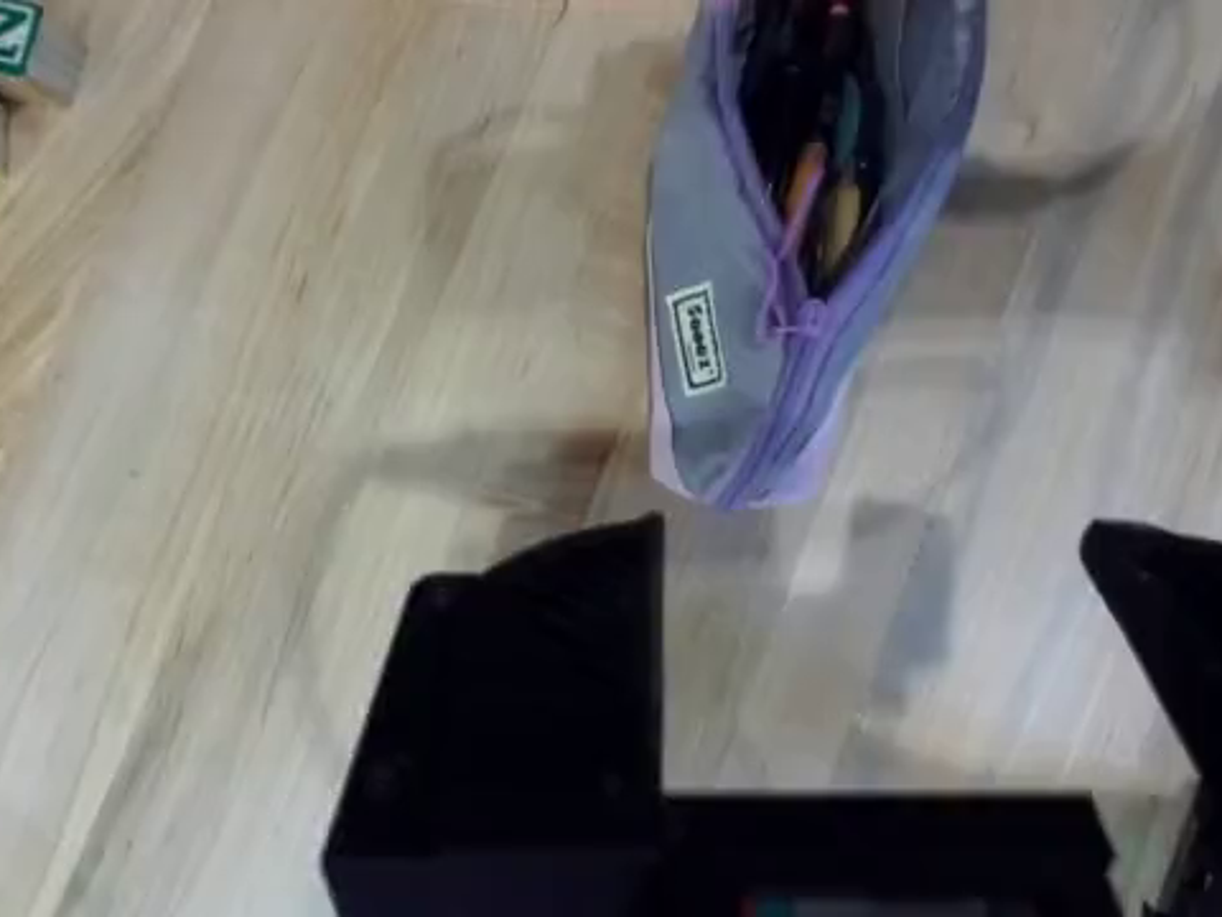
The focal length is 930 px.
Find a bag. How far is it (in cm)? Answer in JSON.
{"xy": [757, 345], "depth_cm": 32.4}
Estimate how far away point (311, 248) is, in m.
0.39
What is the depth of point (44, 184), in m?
0.39
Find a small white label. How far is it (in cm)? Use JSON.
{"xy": [688, 301], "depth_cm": 34.1}
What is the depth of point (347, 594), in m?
0.38
